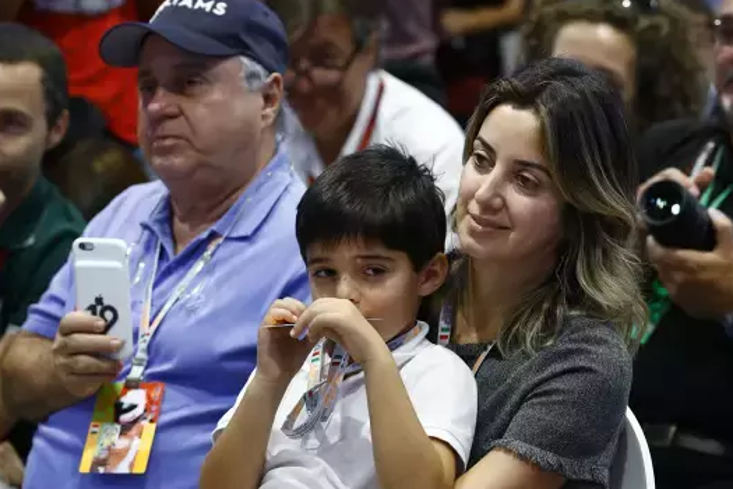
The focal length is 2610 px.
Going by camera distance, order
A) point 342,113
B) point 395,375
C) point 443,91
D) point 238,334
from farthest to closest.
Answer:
point 443,91 → point 342,113 → point 238,334 → point 395,375

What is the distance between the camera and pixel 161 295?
5.11 m

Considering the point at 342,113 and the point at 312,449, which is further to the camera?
the point at 342,113

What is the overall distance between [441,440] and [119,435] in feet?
4.00

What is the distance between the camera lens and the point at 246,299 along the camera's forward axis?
491cm

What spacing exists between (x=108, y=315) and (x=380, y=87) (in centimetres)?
316

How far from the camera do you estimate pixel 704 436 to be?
18.8ft

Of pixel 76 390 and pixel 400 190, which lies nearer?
pixel 400 190

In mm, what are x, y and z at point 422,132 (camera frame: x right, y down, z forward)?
(160, -321, 7467)

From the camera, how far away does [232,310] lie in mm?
4898

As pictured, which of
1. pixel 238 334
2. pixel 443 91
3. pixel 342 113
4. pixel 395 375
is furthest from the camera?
pixel 443 91

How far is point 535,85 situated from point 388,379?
646 mm

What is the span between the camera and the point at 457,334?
4.39 meters

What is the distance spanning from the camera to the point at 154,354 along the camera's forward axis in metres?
4.96

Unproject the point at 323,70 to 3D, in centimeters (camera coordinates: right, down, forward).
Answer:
(-12, -50, 750)

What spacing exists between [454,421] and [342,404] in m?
0.24

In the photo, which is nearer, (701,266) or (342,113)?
(701,266)

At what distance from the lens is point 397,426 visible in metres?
3.63

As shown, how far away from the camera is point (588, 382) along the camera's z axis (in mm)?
3794

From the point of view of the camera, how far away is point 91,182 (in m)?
6.77

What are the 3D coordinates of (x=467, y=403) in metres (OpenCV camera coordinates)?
(0.15, 0.24, 3.91)

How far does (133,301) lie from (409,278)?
1216 millimetres

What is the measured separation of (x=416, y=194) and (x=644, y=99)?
339 centimetres
